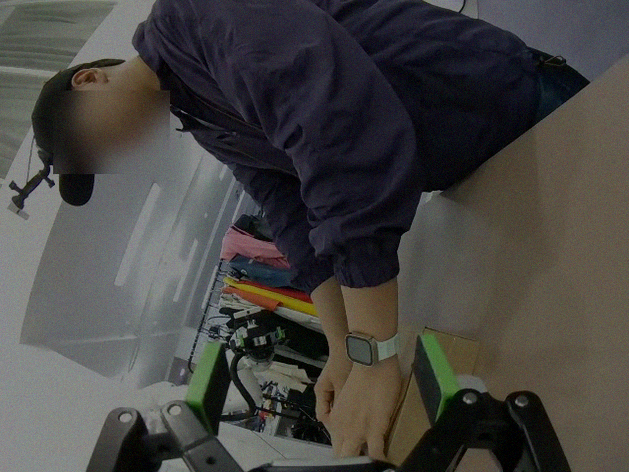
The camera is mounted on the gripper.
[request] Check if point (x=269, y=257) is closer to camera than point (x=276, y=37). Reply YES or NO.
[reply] NO
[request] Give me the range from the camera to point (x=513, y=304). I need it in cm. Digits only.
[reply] 36.8
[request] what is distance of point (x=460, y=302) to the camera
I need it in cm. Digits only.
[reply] 49.1
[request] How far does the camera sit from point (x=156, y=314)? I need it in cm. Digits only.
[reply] 451.2
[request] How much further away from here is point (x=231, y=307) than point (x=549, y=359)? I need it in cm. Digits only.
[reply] 182.0
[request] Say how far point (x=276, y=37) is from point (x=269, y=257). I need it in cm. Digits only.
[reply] 193.3
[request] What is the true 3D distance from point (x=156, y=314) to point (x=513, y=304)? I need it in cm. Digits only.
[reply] 488.3
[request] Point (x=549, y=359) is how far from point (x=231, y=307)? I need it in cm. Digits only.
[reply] 198.3
